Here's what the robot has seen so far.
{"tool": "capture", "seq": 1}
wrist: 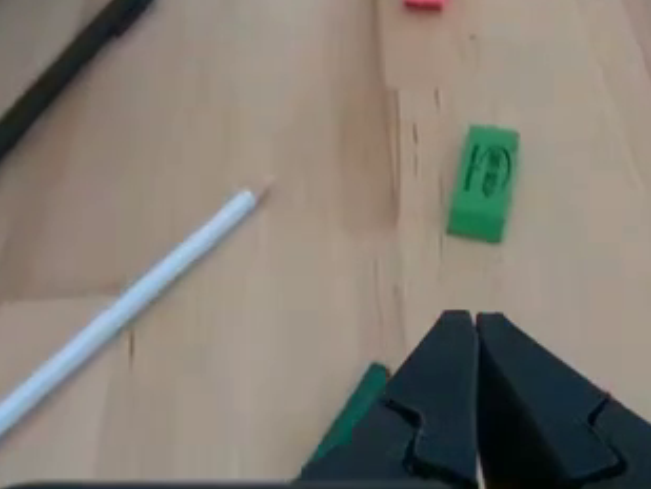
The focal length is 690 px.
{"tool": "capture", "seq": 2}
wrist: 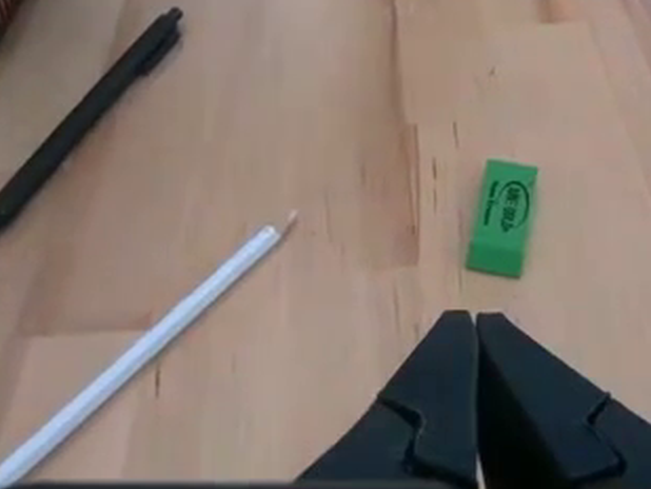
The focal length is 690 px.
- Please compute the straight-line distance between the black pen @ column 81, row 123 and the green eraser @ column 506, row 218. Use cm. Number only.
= 18.1
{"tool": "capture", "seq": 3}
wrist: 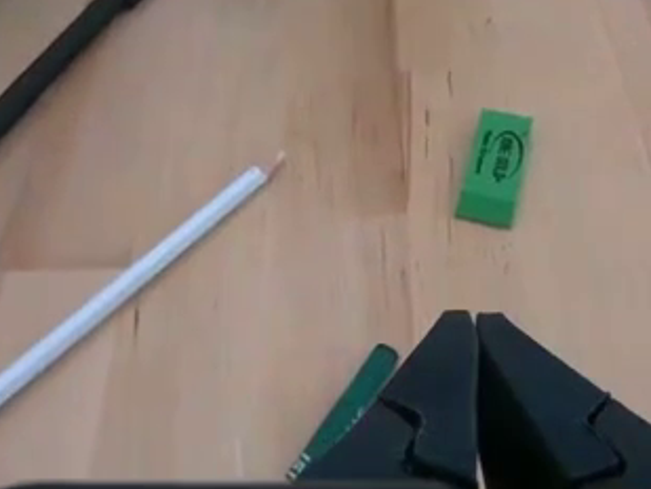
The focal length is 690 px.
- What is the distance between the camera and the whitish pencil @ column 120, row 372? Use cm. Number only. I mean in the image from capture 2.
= 21.7
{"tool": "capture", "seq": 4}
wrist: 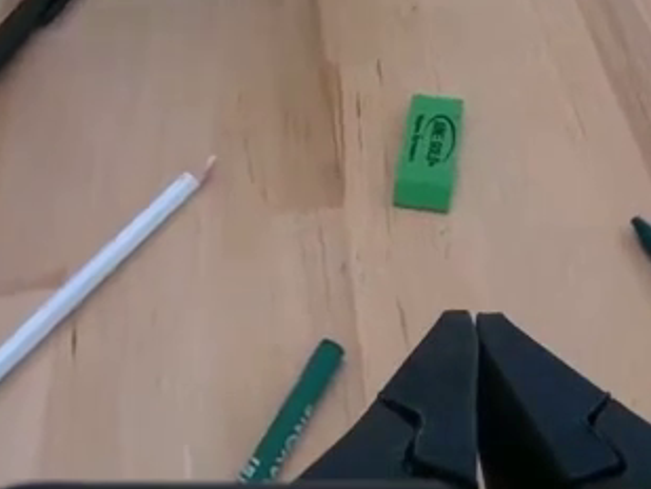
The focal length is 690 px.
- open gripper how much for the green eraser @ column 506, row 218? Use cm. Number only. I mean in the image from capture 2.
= 2.1
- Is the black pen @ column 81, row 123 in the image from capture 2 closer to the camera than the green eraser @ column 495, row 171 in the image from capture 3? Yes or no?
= No
